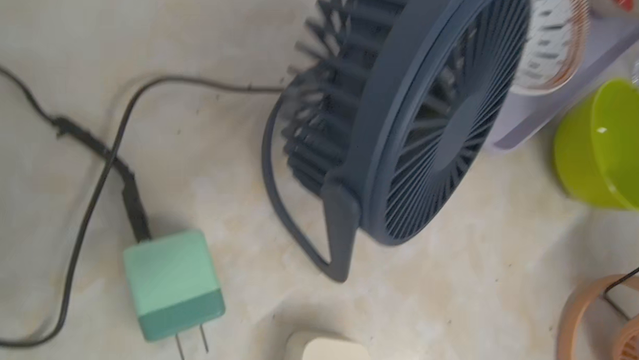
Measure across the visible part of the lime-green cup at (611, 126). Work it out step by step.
Actual span ≈ 10.7 cm
Edges: (611, 80), (611, 208)
Span in the image = 208 - 80 = 128 px
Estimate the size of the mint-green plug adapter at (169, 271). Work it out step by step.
Actual span ≈ 4.5 cm
Edges: (160, 238), (186, 328)
Span in the image = √((186 - 160)² + (328 - 238)²) = 94 px
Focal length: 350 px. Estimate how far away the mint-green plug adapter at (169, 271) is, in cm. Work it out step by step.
Distance from the camera = focal length × actual span / span in the image = 350 × 4.5 / 94 = 16.8 cm
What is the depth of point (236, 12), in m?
0.231
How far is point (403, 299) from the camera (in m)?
0.254
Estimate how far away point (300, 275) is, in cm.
22.7
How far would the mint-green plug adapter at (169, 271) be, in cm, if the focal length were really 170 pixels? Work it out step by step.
Distance from the camera = focal length × actual span / span in the image = 170 × 4.5 / 94 = 8.1 cm
